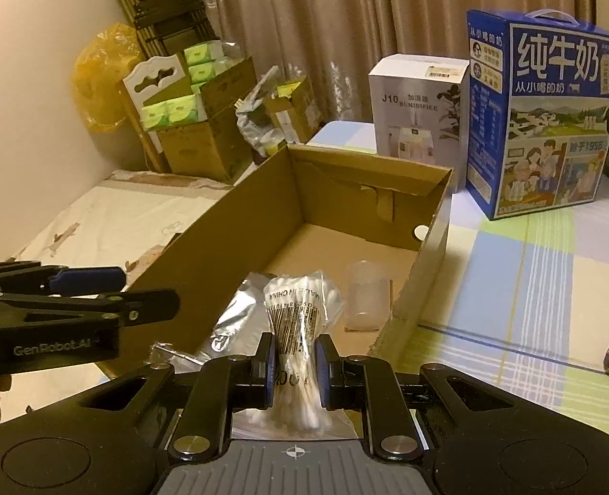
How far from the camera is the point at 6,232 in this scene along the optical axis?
1132 millimetres

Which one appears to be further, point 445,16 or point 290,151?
point 445,16

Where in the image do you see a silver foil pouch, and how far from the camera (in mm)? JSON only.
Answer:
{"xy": [235, 319], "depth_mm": 337}

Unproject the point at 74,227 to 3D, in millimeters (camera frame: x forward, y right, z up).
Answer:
(1240, -954, 91)

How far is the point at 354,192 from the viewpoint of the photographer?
16.73 inches

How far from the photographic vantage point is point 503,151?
377 mm

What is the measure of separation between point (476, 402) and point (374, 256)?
37.5 centimetres

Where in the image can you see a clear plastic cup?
(367, 295)

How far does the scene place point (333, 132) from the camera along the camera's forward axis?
2.374 ft

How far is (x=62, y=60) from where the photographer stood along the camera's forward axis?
3.721 ft

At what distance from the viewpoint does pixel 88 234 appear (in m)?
1.172

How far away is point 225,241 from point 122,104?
1.268 meters

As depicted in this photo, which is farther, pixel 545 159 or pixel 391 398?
pixel 545 159

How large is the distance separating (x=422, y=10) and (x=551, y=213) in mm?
1182

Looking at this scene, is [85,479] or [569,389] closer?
[85,479]

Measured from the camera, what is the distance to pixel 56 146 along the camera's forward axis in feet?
4.120

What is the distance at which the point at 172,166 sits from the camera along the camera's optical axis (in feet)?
4.284

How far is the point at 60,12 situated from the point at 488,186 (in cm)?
176.0

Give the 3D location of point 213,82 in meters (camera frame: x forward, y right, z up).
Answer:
(1.094, -0.311, 0.569)

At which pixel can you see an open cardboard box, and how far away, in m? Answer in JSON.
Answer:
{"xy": [211, 262], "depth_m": 0.371}
